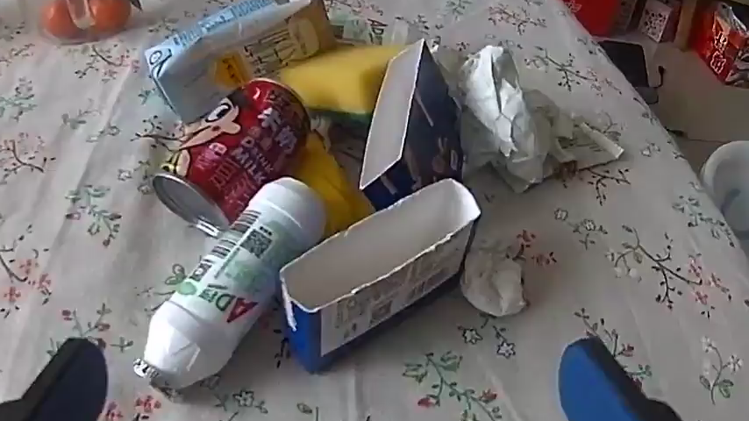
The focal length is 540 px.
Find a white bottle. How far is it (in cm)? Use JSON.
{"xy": [207, 316], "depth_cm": 21.4}
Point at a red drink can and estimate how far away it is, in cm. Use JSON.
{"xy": [251, 138], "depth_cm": 27.1}
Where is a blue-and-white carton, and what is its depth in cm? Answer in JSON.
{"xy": [402, 256], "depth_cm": 21.8}
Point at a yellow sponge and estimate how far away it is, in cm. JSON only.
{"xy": [343, 78], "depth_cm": 29.8}
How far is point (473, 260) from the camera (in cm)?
24.8
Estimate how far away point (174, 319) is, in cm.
21.3
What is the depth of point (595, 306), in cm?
25.6
